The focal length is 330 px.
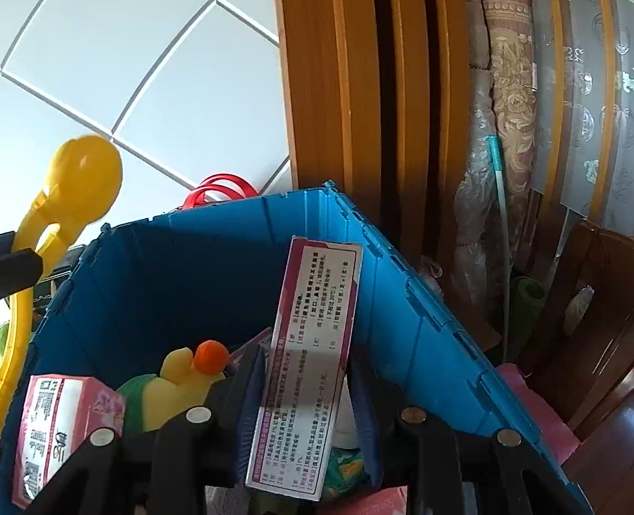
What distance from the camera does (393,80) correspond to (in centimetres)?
69.7

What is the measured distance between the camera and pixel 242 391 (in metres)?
0.09

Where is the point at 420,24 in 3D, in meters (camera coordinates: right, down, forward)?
(0.257, -0.566, 0.609)

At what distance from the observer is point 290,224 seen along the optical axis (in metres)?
0.56

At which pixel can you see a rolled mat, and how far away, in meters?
(509, 99), 0.786 meters

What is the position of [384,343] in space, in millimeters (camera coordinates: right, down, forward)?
(74, 94, 342)

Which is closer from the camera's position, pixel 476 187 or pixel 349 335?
pixel 349 335

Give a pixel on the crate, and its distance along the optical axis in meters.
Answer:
[198, 284], 0.563 meters

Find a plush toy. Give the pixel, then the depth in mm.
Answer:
(177, 384), 267 mm

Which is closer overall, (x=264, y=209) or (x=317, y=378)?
(x=317, y=378)

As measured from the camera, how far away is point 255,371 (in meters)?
0.10

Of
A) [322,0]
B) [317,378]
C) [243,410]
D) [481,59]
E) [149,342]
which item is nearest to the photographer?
[243,410]

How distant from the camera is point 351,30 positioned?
1.891 feet

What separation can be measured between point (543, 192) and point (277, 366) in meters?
1.27

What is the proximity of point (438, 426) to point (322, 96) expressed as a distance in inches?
28.75

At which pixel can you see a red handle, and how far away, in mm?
(219, 189), 606 mm

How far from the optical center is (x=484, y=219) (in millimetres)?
956

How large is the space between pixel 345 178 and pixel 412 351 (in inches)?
22.72

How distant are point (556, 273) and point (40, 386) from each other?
42.25 inches

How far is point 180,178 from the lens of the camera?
75.5 cm

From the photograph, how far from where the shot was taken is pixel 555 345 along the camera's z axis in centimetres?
77.6

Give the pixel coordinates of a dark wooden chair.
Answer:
(620, 326)

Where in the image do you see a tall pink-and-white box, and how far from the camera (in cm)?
(311, 352), 11.5 cm
